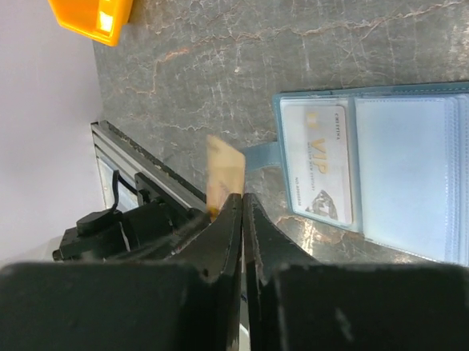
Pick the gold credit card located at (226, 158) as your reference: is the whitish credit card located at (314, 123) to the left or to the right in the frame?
right
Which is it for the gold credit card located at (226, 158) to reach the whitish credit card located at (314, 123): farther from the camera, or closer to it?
farther
